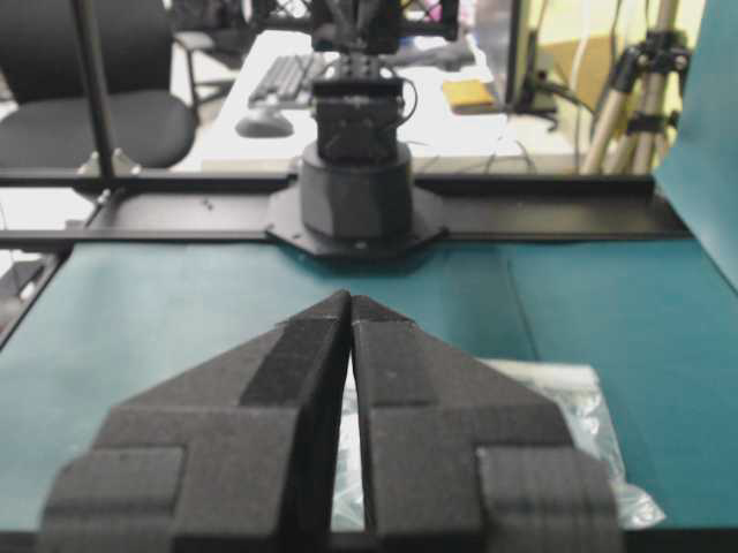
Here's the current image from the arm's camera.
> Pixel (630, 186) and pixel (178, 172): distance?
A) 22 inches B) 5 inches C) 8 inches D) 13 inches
A) 22 inches
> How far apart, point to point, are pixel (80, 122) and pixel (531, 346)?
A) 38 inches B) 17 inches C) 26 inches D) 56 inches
D) 56 inches
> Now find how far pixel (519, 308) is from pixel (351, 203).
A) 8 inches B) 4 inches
A) 8 inches
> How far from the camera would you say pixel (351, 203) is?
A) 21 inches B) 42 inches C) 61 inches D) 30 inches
D) 30 inches
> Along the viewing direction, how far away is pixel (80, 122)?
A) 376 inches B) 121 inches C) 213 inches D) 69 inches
D) 69 inches
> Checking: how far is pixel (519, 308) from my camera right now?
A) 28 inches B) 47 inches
A) 28 inches
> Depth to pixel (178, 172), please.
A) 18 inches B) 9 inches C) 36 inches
C) 36 inches
